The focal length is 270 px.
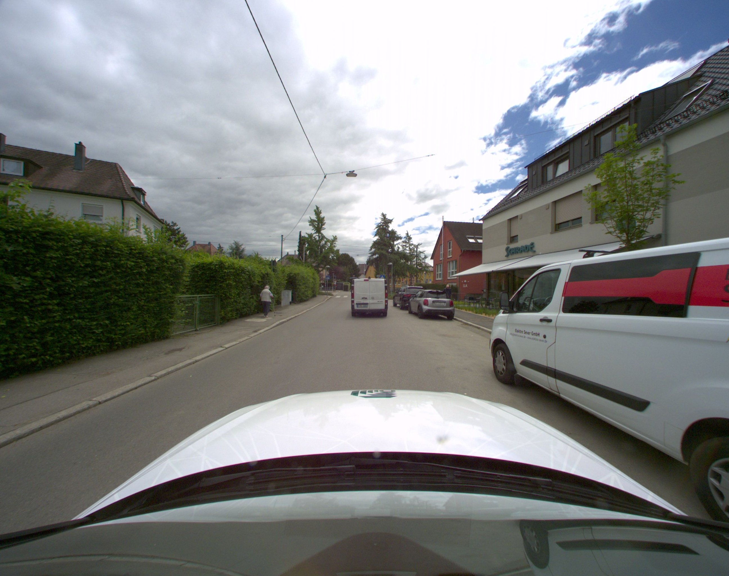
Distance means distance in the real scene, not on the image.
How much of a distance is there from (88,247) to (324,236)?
3877 centimetres

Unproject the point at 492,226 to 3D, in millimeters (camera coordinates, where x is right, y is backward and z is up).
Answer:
(9370, -20767, 4514)

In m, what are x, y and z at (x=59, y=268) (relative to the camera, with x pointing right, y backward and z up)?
(-5.43, -4.77, 0.31)

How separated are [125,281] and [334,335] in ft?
17.2

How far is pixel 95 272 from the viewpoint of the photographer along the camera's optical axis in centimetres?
538

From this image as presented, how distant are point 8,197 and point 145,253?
2.31 meters

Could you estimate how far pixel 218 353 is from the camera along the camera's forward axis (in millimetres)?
6493

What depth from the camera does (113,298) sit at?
5.82 metres

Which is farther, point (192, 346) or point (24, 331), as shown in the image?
point (192, 346)

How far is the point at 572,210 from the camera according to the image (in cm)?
1406

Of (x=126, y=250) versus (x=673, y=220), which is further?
(x=673, y=220)

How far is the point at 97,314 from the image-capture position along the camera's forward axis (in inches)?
219

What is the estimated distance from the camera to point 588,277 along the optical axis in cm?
298

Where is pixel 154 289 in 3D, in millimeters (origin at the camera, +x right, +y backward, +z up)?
(-5461, -6938, -82)

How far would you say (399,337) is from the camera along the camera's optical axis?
8.06 meters

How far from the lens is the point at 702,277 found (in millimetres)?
1976

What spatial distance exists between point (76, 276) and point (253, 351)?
11.5 ft

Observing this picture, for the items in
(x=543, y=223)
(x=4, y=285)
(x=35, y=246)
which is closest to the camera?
(x=4, y=285)

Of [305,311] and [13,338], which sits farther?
[305,311]

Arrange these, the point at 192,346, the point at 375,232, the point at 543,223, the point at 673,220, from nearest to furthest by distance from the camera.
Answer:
1. the point at 192,346
2. the point at 673,220
3. the point at 543,223
4. the point at 375,232

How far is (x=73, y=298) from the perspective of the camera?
5040 millimetres

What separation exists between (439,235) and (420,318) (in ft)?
88.1

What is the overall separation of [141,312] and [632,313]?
8969 millimetres
